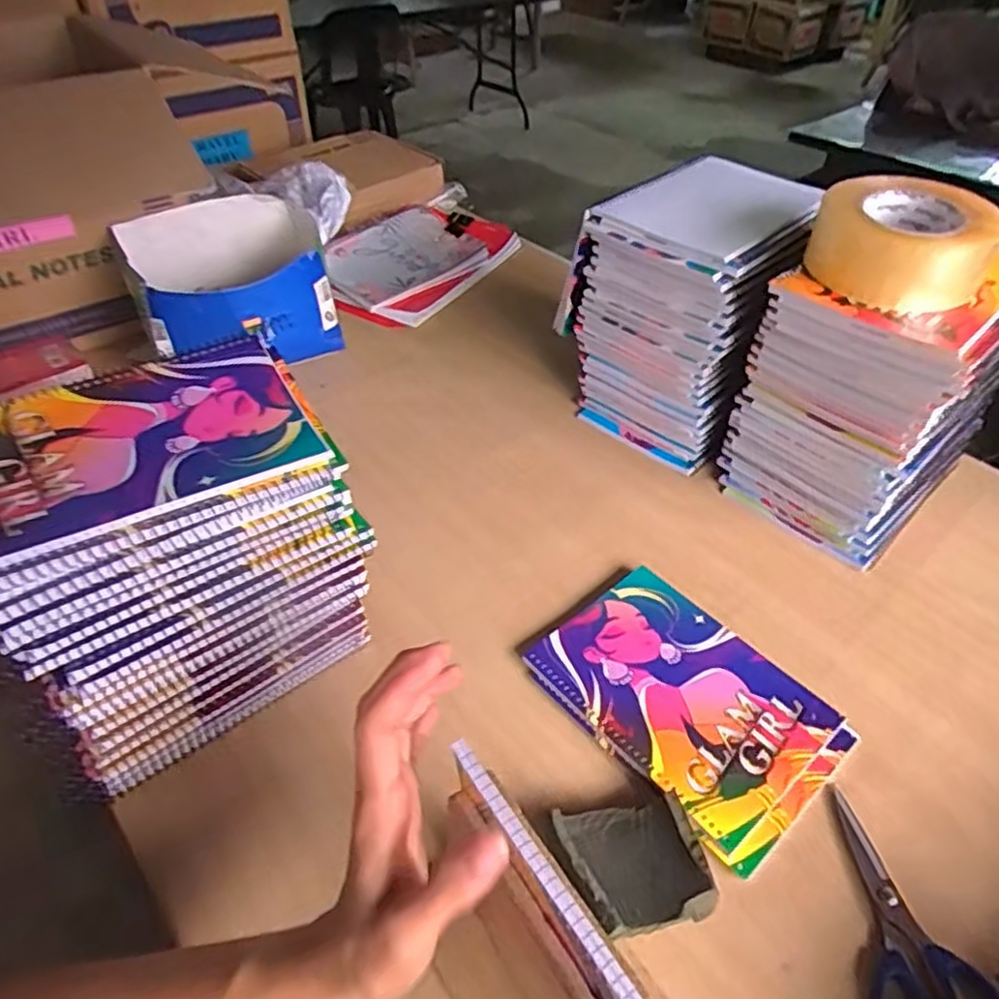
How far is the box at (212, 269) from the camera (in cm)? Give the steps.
Opposite edges: (125, 278), (329, 280)
Actual size ≈ 25.1 cm
Size in the image = √((329 - 125)² + (280 - 278)²) = 204 px
Focal length ≈ 690 px
Distance = focal length · actual size / size in the image = 690 · 25.1 / 204 = 84.9 cm
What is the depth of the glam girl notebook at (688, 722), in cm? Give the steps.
Opposite edges: (577, 605), (797, 818)
Actual size ≈ 23.5 cm
Size in the image = √((797 - 577)² + (818 - 605)²) = 306 px
Distance = focal length · actual size / size in the image = 690 · 23.5 / 306 = 53.0 cm
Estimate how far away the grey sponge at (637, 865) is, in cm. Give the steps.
Opposite edges: (532, 821), (716, 904)
Actual size ≈ 12.4 cm
Size in the image = √((716 - 532)² + (904 - 821)²) = 202 px
Distance = focal length · actual size / size in the image = 690 · 12.4 / 202 = 42.4 cm
